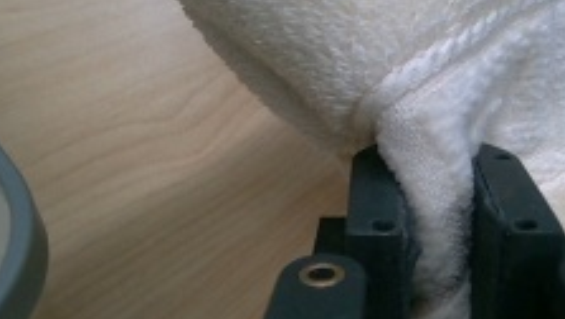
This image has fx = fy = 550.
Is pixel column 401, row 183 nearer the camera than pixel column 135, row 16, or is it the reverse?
pixel column 401, row 183
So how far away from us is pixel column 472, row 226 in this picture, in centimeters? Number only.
9.0
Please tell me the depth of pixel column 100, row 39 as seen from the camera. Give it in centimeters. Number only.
30.2
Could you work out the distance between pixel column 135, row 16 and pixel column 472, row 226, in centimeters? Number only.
26.8
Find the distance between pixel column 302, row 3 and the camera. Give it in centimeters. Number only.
9.3
